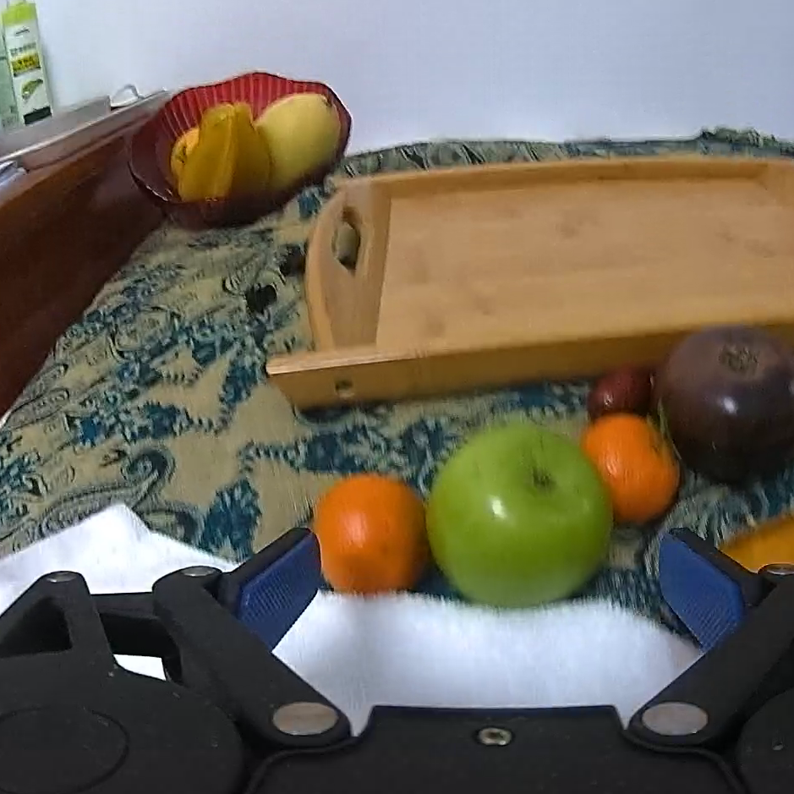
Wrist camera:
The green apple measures 6 cm across.
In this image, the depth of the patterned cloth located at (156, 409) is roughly 29 cm.
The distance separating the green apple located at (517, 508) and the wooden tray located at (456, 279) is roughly 21 cm.
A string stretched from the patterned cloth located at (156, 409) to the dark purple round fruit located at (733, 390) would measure 27 cm.
